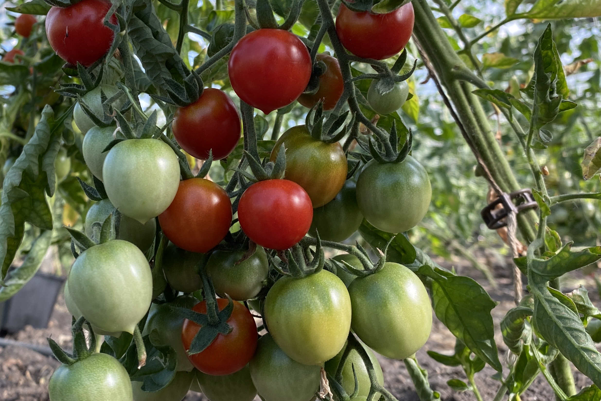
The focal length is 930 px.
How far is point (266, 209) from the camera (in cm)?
33.4
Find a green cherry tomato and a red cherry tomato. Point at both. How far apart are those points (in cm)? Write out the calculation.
Green cherry tomato: at (391, 311), depth ≈ 35.2 cm
Red cherry tomato: at (269, 69), depth ≈ 34.5 cm
Gap across the image ≈ 10.2 cm
Depth gap = 35.2 − 34.5 = 0.7 cm
Distance = √(gap across the image² + depth gap²) = √(10.2² + 0.7²) = 10.2 cm
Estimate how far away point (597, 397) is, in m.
0.417
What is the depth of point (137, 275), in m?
0.336
